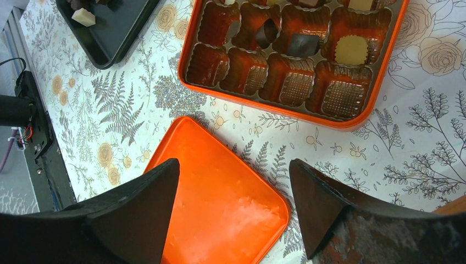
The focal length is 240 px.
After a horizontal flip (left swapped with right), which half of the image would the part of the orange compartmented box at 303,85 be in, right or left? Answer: left
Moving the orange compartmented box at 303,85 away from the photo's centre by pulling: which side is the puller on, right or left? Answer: right
